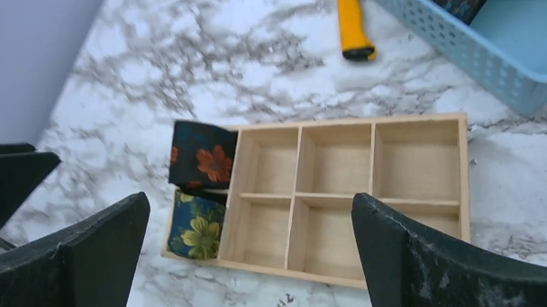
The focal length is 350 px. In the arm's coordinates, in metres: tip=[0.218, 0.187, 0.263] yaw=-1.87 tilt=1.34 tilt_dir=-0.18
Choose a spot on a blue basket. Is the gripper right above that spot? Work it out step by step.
Blue basket: pixel (509, 40)
Going straight down, the gripper lands at: (371, 271)
Offset right in the picture ≈ 0.173 m
Offset up in the picture ≈ 0.213 m
Picture right, in the arm's axes = (cos(yaw), sin(yaw)) = (cos(-1.87), sin(-1.87)) = (-0.295, -0.956)
Picture up, in the arm's axes = (-sin(yaw), cos(yaw)) = (0.956, -0.295)
Move = offset right × picture right + offset up × picture up = 0.173 × (-0.295, -0.956) + 0.213 × (0.956, -0.295) = (0.153, -0.228) m
New position = tip + move = (0.218, 0.187) + (0.153, -0.228) = (0.371, -0.041) m
Length of the move = √(0.153² + (-0.228)²) = 0.275 m
Lined up (within 0.02 m)? 0.275 ≥ 0.02, so no
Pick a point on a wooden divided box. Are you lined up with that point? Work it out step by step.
Wooden divided box: pixel (299, 172)
Going straight down, the gripper lands at: (371, 271)
Offset right in the picture ≈ -0.048 m
Offset up in the picture ≈ 0.096 m
Picture right, in the arm's axes = (cos(yaw), sin(yaw)) = (cos(-1.87), sin(-1.87)) = (-0.295, -0.956)
Picture up, in the arm's axes = (-sin(yaw), cos(yaw)) = (0.956, -0.295)
Move = offset right × picture right + offset up × picture up = -0.048 × (-0.295, -0.956) + 0.096 × (0.956, -0.295) = (0.106, 0.018) m
New position = tip + move = (0.218, 0.187) + (0.106, 0.018) = (0.324, 0.205) m
Length of the move = √(0.106² + 0.018²) = 0.108 m
Lined up (within 0.02 m)? 0.108 ≥ 0.02, so no
